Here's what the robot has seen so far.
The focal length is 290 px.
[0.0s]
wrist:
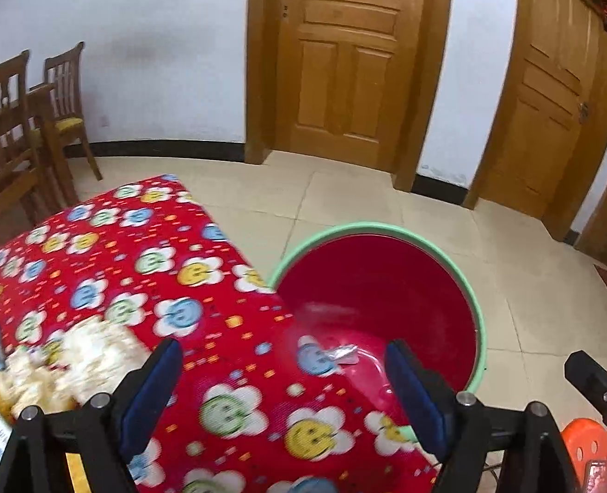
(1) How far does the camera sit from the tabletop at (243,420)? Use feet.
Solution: 0.5 feet.
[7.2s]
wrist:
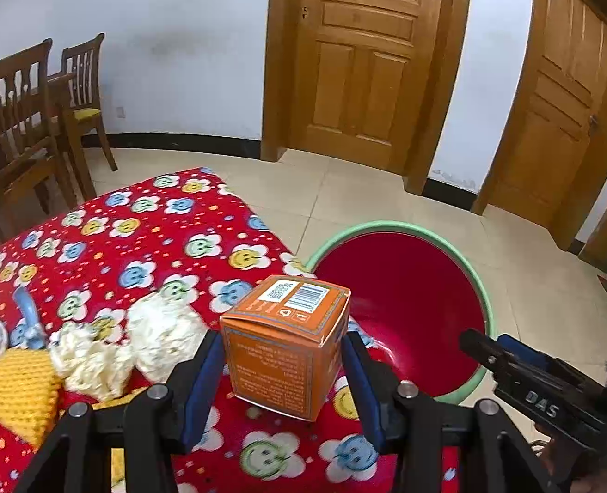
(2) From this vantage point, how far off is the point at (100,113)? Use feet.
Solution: 3.9 feet.
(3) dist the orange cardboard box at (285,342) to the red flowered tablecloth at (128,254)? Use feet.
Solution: 0.8 feet.
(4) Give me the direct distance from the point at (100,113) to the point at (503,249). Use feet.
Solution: 7.8 feet.
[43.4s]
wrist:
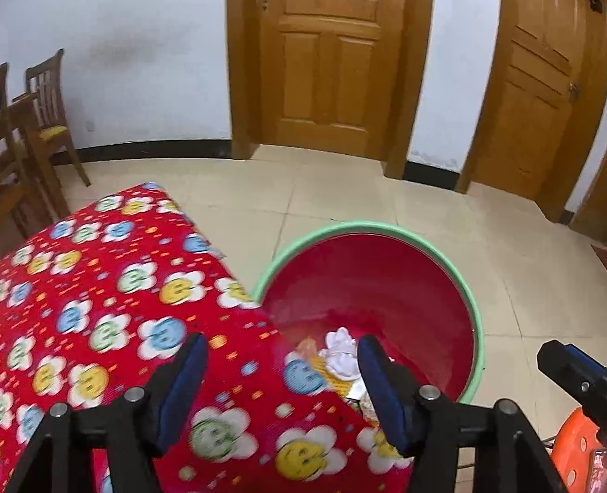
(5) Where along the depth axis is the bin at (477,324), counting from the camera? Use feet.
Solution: 0.8 feet.
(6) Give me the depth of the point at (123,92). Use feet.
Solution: 4.3 feet.
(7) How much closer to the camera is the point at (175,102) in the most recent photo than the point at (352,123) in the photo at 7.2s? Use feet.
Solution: 0.8 feet.
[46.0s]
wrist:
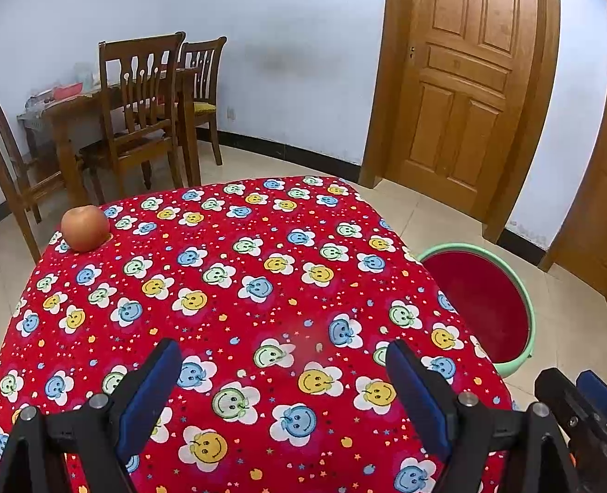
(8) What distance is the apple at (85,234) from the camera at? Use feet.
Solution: 1.0 feet.
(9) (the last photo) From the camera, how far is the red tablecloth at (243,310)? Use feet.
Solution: 0.9 feet.
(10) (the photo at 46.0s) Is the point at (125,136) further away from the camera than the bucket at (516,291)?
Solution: Yes.
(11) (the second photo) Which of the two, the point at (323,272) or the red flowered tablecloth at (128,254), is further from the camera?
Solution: The point at (323,272).
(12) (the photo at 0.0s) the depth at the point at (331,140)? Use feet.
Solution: 5.5 feet.
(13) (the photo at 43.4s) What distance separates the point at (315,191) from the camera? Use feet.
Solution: 4.6 feet.
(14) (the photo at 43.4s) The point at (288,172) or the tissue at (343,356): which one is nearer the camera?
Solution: The tissue at (343,356).
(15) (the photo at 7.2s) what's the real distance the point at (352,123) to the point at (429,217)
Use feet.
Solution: 2.4 feet.
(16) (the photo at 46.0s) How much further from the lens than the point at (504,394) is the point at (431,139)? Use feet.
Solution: 4.6 feet.
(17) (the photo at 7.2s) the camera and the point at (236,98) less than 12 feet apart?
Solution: Yes.
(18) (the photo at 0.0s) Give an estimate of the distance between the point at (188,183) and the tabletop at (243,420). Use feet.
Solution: 4.9 feet.
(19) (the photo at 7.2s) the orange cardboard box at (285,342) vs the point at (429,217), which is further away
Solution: The point at (429,217).
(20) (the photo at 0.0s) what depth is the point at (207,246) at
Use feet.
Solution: 0.8 feet.
